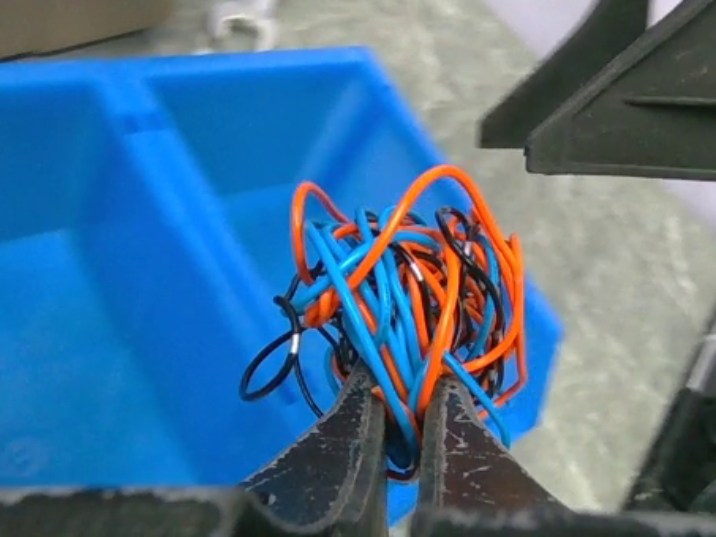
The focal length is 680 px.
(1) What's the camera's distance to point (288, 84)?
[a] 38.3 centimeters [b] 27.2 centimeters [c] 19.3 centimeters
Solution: a
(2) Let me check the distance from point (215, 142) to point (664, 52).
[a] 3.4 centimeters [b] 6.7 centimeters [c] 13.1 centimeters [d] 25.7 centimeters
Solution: d
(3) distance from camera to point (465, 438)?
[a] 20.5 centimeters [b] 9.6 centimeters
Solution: b
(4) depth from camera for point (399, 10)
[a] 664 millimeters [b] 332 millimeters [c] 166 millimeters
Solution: a
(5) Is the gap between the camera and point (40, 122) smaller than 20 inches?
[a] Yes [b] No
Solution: a
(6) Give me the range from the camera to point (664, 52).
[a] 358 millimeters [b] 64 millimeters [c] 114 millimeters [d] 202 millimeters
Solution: d
